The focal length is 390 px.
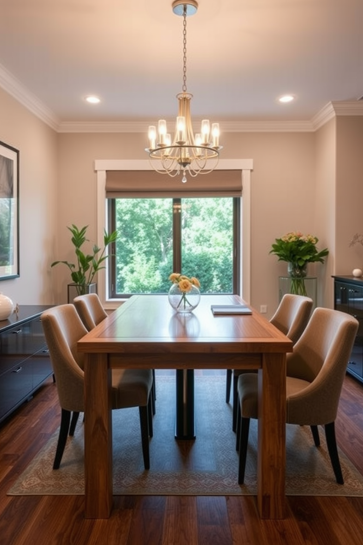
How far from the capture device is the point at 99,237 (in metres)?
4.85

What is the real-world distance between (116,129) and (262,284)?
8.55ft

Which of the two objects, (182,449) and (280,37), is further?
(280,37)

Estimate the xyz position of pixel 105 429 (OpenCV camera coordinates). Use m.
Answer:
(-0.34, 0.70, 1.74)

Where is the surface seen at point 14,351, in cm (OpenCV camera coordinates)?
(-118, 55, 276)

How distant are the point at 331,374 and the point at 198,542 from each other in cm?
92

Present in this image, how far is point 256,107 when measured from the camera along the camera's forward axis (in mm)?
4240

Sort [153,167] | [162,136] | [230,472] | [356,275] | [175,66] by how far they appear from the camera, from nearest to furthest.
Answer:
1. [230,472]
2. [162,136]
3. [175,66]
4. [356,275]
5. [153,167]

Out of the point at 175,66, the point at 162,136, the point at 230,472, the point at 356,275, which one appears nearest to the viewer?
the point at 230,472

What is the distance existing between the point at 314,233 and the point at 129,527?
396cm

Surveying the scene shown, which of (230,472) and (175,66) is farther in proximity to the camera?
(175,66)

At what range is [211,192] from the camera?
4.80 metres

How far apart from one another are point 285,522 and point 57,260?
3861mm

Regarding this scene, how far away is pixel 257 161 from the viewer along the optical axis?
4.80m

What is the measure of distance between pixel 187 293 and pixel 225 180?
2.58m

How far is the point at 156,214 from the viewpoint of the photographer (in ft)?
16.4

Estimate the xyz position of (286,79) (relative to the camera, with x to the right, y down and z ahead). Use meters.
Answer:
(0.96, -1.75, 3.57)

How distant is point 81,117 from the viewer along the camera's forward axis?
14.9ft

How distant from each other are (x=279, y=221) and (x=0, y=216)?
3.13 meters

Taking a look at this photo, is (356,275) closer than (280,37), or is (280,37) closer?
(280,37)

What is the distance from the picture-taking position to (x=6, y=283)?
138 inches

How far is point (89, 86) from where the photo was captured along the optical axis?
145 inches

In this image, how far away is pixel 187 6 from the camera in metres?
2.48
